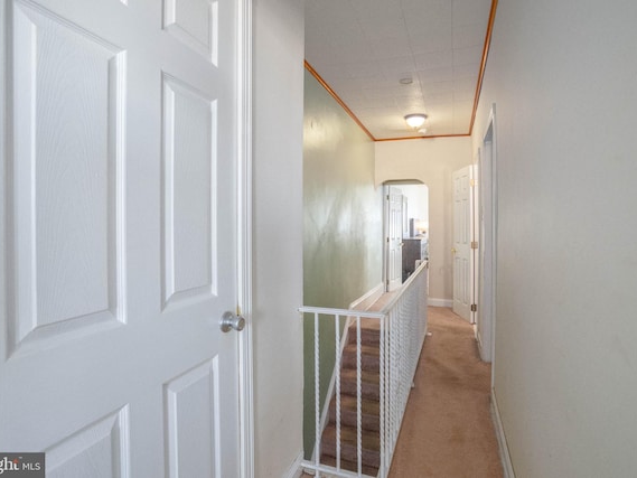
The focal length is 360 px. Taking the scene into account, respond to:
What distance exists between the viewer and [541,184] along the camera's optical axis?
4.05 feet

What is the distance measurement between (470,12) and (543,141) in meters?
1.68

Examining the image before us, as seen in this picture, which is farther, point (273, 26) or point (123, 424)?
point (273, 26)

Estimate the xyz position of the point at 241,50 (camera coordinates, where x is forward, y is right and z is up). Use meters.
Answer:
(1.32, -0.28, 0.68)

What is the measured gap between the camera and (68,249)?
75 cm

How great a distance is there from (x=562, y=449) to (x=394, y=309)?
1081 mm

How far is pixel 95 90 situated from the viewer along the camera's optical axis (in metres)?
0.80

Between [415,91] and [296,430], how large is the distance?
3.34 metres

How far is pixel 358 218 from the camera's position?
4993 mm

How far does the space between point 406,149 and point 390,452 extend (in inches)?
180

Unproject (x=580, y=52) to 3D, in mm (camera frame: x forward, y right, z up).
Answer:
(876, 642, 458)

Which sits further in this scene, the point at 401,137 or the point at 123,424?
the point at 401,137

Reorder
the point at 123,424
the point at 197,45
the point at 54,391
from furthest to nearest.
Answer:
the point at 197,45
the point at 123,424
the point at 54,391

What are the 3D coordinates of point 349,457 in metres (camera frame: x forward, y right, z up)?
(3.44, 0.30, -2.07)

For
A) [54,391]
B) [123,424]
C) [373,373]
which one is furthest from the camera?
[373,373]

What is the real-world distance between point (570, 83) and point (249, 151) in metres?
1.03

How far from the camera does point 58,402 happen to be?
2.36 feet

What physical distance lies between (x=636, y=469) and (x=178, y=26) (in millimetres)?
1426

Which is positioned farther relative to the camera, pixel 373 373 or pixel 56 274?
pixel 373 373

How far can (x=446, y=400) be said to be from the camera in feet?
8.80

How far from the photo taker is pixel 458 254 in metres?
4.79

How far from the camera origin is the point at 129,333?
2.88ft

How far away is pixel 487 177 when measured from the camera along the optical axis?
329cm
